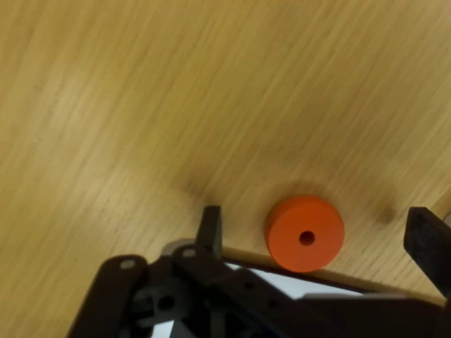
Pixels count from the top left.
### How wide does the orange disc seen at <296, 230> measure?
around 3.7 centimeters

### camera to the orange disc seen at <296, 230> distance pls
around 15.6 centimeters

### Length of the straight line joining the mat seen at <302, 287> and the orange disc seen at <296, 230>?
around 3.4 centimeters

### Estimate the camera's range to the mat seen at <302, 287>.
around 17.0 centimeters

